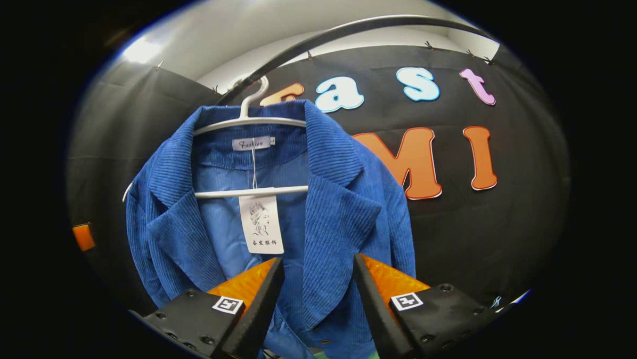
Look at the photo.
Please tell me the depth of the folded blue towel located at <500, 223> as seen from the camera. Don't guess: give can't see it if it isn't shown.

can't see it

Find the jacket and give the pixel. Don't guess: give can't see it if it isn't shown.

<340, 213>

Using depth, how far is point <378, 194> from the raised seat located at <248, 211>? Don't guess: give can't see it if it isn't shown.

can't see it

Give a pixel on a white tag, and its distance along the optical axis in m. Don't guess: give can't see it if it isn't shown.

<261, 223>, 0.191 meters

